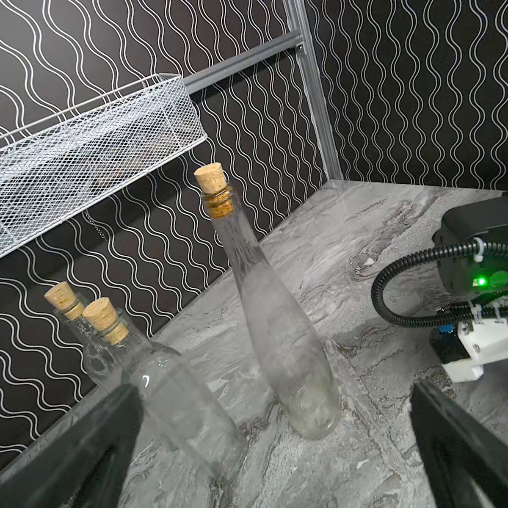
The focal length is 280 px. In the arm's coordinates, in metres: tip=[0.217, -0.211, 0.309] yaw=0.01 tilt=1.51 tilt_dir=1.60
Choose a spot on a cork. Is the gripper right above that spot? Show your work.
Cork: pixel (99, 313)
Going straight down, the gripper lands: below the picture
Error right in the picture ~ -0.167 m
Error up in the picture ~ 0.121 m
Picture right, in the arm's axes = (cos(yaw), sin(yaw)) = (cos(0.01), sin(0.01)) = (1.000, 0.010)
Picture up, in the arm's axes = (-sin(yaw), cos(yaw)) = (-0.010, 1.000)
Move = error right * picture right + error up * picture up = -0.167 * (1.000, 0.010) + 0.121 * (-0.010, 1.000) = (-0.168, 0.119) m
Target = tip + move = (0.217, -0.211) + (-0.168, 0.119) = (0.049, -0.092) m
Length of the move = sqrt((-0.168)**2 + 0.119**2) = 0.206 m
Lined up (within 0.02 m)? 0.206 >= 0.02, so no
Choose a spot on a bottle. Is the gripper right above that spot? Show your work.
Bottle: pixel (288, 350)
Going straight down, the gripper lands: below the picture
Error right in the picture ~ -0.036 m
Error up in the picture ~ 0.137 m
Picture right, in the arm's axes = (cos(yaw), sin(yaw)) = (cos(0.01), sin(0.01)) = (1.000, 0.010)
Picture up, in the arm's axes = (-sin(yaw), cos(yaw)) = (-0.010, 1.000)
Move = error right * picture right + error up * picture up = -0.036 * (1.000, 0.010) + 0.137 * (-0.010, 1.000) = (-0.037, 0.137) m
Target = tip + move = (0.217, -0.211) + (-0.037, 0.137) = (0.180, -0.074) m
Length of the move = sqrt((-0.037)**2 + 0.137**2) = 0.142 m
Lined up (within 0.02 m)? 0.142 >= 0.02, so no
